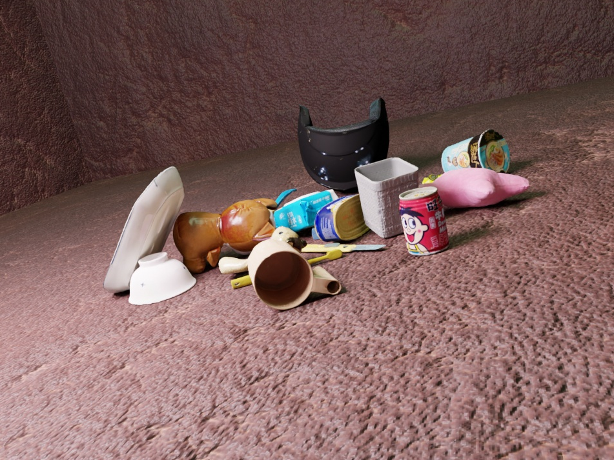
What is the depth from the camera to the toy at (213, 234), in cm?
110.8
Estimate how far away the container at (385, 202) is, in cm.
105.3
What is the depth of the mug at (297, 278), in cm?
86.2
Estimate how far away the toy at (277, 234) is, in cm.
100.3
